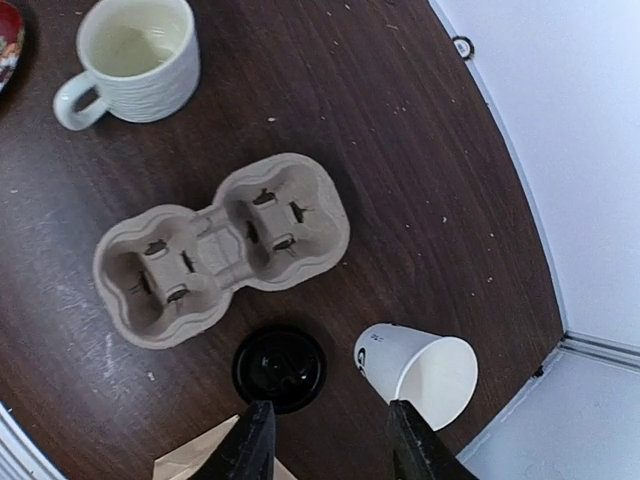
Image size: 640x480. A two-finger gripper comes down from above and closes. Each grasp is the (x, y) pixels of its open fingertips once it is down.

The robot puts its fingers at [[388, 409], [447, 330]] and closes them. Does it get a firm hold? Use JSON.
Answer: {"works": true}

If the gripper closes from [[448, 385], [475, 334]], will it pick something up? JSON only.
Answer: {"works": false, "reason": "finger_hits_object"}

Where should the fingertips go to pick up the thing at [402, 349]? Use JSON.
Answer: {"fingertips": [[418, 416], [446, 327]]}

